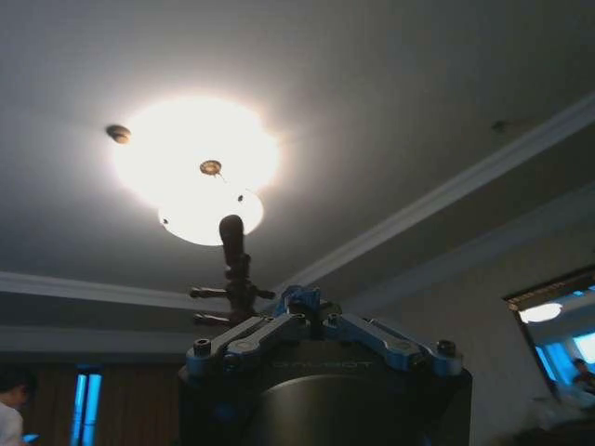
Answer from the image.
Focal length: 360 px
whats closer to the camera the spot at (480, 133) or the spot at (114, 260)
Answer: spot at (480, 133)
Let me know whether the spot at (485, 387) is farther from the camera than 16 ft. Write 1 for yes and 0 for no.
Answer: 0
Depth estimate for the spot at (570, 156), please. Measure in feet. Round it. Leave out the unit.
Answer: 8
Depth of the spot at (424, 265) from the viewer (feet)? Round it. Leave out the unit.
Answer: 13
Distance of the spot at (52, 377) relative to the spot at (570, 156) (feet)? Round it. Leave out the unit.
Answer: 18
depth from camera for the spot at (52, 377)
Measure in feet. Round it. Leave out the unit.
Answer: 14
